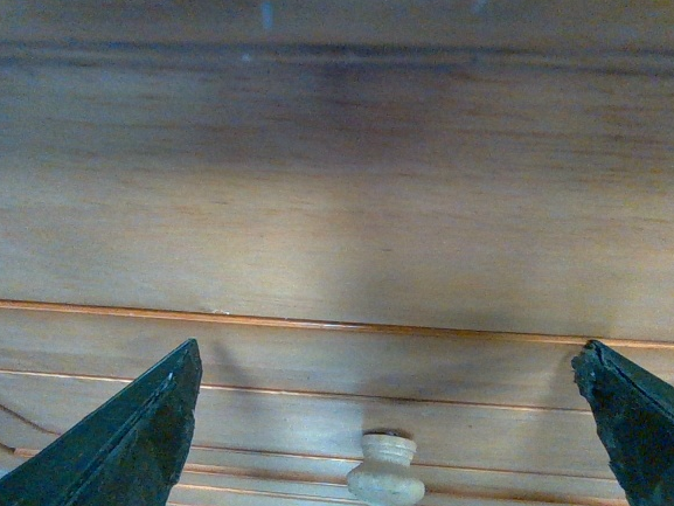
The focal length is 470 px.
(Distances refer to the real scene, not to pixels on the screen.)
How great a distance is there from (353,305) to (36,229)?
0.060 m

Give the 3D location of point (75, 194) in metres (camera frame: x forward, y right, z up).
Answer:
(0.076, -0.042, 0.009)

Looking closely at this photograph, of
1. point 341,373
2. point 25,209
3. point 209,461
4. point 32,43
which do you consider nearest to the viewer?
point 32,43

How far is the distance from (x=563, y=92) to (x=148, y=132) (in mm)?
54

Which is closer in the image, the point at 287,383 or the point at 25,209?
the point at 25,209

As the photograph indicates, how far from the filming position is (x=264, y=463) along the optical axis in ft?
0.619

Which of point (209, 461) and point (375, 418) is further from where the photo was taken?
point (209, 461)

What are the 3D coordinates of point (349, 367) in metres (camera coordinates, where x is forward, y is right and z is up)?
(0.114, 0.003, -0.028)

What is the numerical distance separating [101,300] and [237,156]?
5.7 cm

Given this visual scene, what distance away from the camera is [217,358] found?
11.8 centimetres

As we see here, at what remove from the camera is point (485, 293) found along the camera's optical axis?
0.280 ft

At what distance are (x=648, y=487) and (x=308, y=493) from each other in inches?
6.75

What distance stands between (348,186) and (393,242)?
0.014 metres

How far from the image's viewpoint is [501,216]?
0.070 meters

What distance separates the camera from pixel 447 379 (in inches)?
4.46

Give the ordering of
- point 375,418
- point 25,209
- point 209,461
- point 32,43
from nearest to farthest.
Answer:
point 32,43
point 25,209
point 375,418
point 209,461

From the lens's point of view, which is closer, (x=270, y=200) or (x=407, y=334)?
(x=270, y=200)

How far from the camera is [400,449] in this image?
14.6cm

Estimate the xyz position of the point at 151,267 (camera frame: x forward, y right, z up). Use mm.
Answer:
(90, -36, -3)

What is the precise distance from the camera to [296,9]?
5.1 cm

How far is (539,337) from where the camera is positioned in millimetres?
96

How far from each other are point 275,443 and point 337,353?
0.249ft

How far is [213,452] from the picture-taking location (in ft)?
0.602
